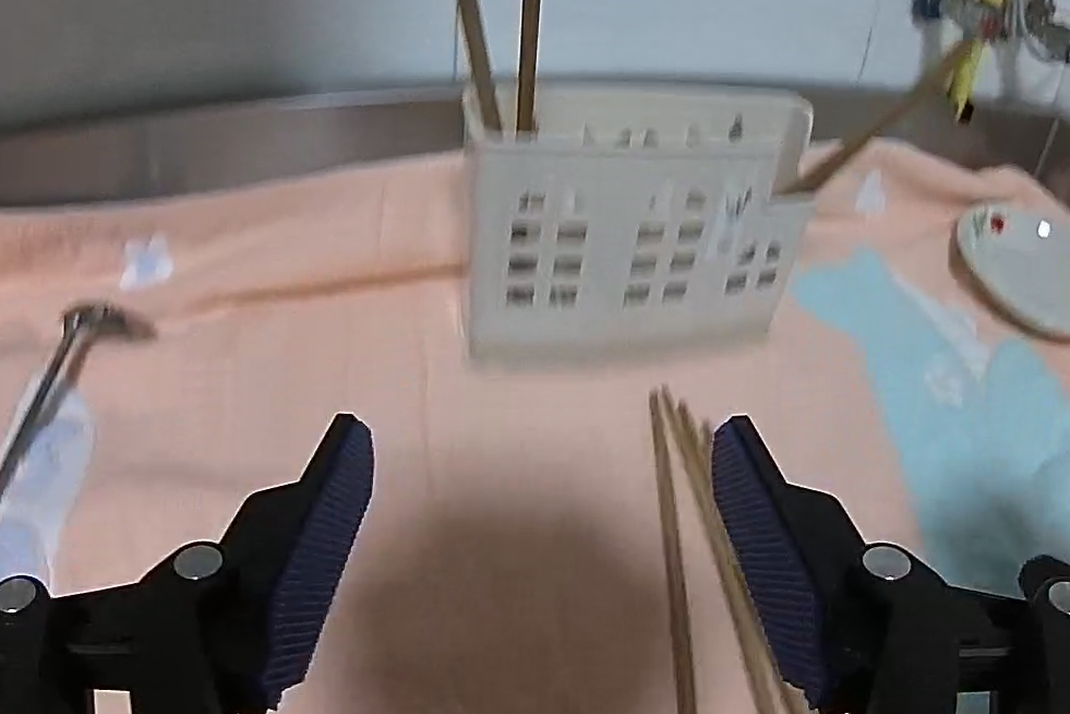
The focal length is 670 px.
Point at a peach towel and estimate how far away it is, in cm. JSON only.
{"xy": [406, 380], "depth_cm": 35.7}
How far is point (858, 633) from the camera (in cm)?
6.4
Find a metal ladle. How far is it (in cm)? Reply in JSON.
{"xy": [12, 459], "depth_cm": 25.1}
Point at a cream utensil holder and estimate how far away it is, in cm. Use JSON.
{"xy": [629, 228], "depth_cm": 32.6}
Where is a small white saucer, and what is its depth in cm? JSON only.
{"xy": [1042, 266], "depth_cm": 49.1}
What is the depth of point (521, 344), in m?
0.362
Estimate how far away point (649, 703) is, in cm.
22.1
